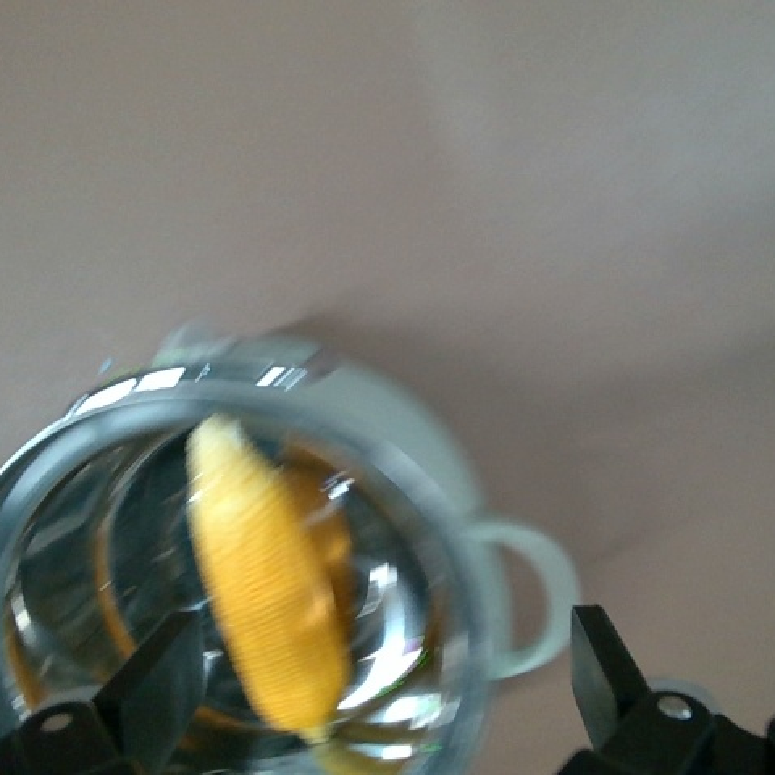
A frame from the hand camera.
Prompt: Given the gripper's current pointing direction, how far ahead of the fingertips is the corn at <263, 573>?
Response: Around 10.7 cm.

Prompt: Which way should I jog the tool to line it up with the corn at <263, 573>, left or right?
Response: Left.

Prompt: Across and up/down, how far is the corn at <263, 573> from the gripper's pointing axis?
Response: Left by 6.2 cm, down by 3.3 cm.

